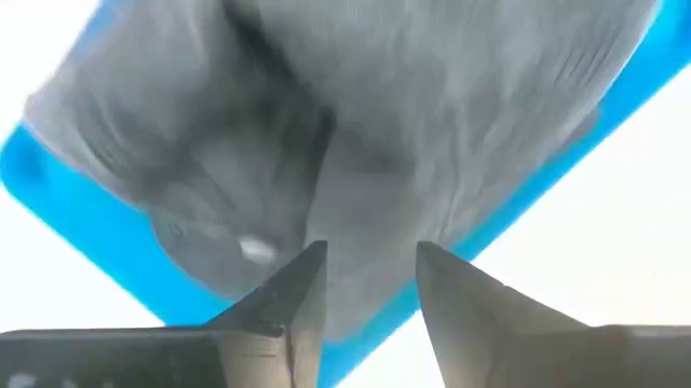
Q: Looking at this photo, what's the depth of point (117, 313)? Use a full sentence.
A: Seen from the camera, point (117, 313) lies at a depth of 24.4cm.
Q: Which is the more faraway one, point (577, 314) or point (683, 163)? Use a full sentence.
A: Of point (577, 314) and point (683, 163), the more distant from the viewpoint is point (577, 314).
Q: Give me the depth of point (540, 80). Use a full sentence.
A: In this image, the depth of point (540, 80) is roughly 14.7cm.
Q: Would point (522, 348) be more than 10cm from the camera in this shot? (yes/no)
A: No.
